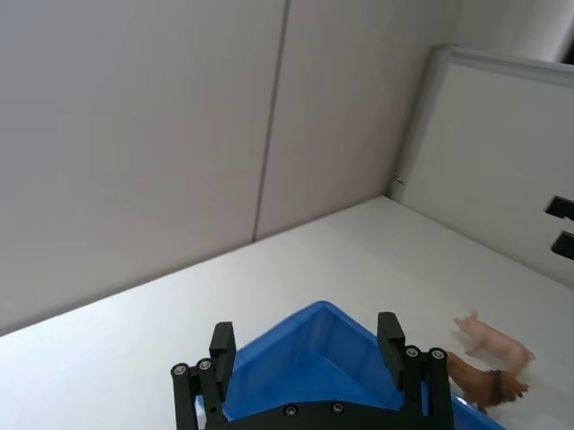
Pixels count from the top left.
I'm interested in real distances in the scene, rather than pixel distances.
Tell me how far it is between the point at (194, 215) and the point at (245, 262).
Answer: It's about 11.3 cm.
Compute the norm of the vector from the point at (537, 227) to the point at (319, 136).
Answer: Roughly 45.7 cm in a straight line.
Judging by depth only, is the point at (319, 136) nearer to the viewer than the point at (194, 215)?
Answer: No
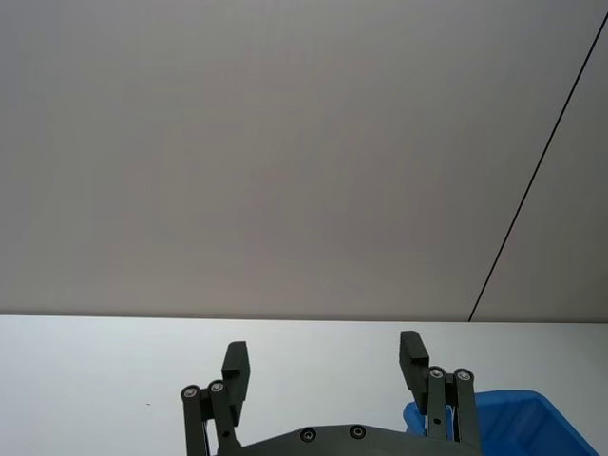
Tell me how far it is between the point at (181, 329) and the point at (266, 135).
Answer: It's about 26.6 cm.
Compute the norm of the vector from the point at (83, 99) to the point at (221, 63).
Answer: Roughly 14.9 cm in a straight line.
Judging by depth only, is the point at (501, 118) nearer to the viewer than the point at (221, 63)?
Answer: No
